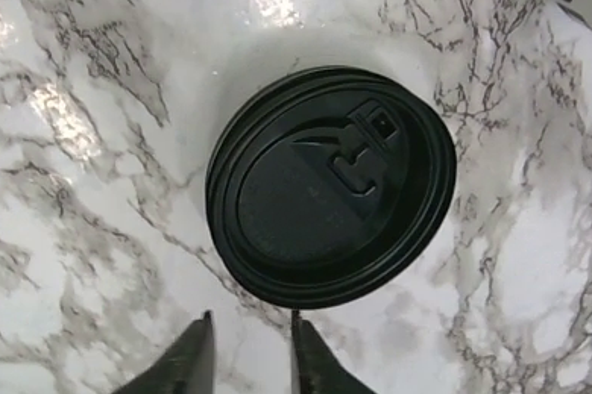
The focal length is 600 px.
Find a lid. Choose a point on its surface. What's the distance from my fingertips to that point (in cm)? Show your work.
Where the fingertips would meet: at (251, 333), depth ≈ 14.9 cm
Lid: at (330, 185), depth ≈ 22.1 cm
Forward = object depth − fingertip depth = 22.1 − 14.9 = 7.2 cm
Right of the fingertips ≈ 2.6 cm
Down from the fingertips ≈ -4.5 cm
Total distance = √(forward² + right² + down²) = √(7.2² + 2.6² + (-4.5)²) = 8.9 cm
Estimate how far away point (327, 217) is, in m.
0.23
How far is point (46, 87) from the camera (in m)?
0.20
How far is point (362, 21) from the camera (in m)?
0.21
